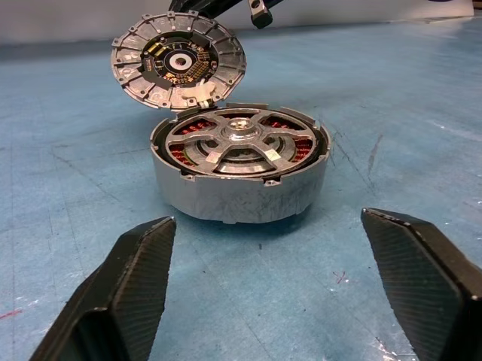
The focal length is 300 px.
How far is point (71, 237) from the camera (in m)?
0.144
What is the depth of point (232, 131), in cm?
16.1
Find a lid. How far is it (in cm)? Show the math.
Location: (178, 62)
Edge pixels: (112, 67), (244, 54)
Apparent size = √((244 − 112)² + (67 − 54)²) = 133 px
Real size ≈ 8.9 cm
Distance = focal length × real size / apparent size = 300 × 8.9 / 133 = 20.1 cm
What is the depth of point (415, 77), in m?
0.355
